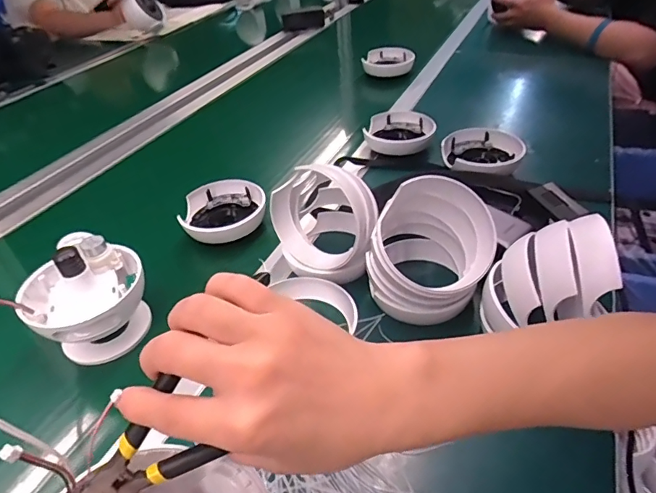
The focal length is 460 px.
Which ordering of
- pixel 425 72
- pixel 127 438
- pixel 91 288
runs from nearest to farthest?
pixel 127 438 < pixel 91 288 < pixel 425 72

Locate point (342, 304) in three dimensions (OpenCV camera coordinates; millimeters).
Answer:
(15, 62, 494)

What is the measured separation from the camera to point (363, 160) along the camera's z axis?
75.1cm

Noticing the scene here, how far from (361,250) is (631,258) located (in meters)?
0.556

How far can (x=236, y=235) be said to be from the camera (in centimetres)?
60.5

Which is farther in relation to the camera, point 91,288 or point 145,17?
point 145,17

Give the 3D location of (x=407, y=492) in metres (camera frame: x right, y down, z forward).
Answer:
(0.060, 0.188, 0.349)

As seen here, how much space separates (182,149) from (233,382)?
0.890m

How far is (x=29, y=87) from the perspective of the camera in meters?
1.229

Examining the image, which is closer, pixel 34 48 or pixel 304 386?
pixel 304 386

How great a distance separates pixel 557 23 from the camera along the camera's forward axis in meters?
1.209

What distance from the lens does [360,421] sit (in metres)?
0.197

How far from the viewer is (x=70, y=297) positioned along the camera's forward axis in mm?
456

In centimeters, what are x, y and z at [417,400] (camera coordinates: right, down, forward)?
(4.1, 7.0, 20.8)

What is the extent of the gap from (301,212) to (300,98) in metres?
1.025

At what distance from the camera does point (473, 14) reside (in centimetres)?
133.9

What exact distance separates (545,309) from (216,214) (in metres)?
0.444

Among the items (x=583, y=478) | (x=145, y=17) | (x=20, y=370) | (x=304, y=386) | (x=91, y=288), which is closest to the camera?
(x=304, y=386)

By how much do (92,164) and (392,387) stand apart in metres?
0.848

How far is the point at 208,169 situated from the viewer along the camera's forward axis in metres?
1.063

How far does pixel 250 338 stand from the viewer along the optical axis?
0.631ft

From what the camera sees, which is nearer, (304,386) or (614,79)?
(304,386)

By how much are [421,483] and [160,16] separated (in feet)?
5.081
